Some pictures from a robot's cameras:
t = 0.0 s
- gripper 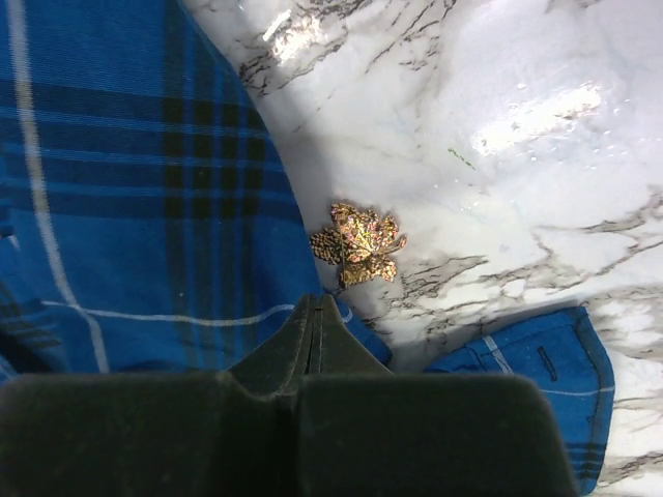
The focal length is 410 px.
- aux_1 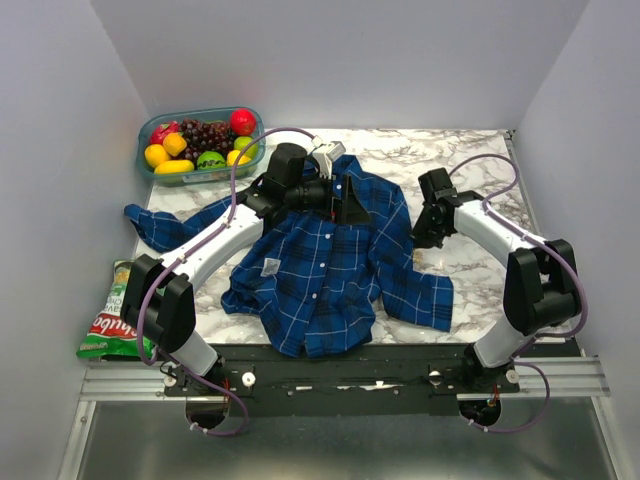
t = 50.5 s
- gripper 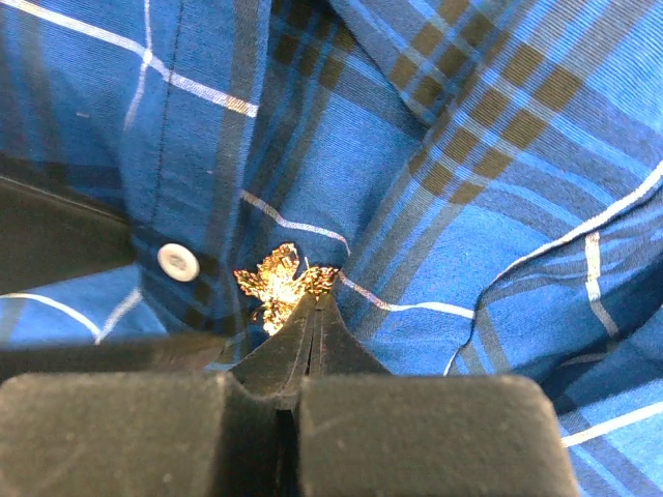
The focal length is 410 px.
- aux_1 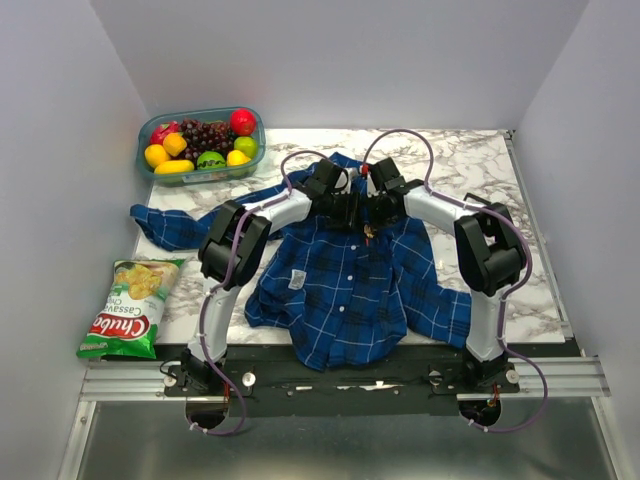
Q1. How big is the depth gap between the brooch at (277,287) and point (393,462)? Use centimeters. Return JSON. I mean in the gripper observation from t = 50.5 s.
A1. {"estimate_cm": 11.5}

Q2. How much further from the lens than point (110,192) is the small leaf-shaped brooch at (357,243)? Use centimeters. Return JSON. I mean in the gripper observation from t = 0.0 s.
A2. {"estimate_cm": 5.4}

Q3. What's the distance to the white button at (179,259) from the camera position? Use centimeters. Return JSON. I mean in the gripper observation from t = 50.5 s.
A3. {"estimate_cm": 13.0}

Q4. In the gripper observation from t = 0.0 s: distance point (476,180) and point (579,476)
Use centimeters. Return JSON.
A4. {"estimate_cm": 19.0}

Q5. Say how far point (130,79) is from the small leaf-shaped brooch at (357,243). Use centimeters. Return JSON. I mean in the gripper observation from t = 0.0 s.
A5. {"estimate_cm": 10.7}

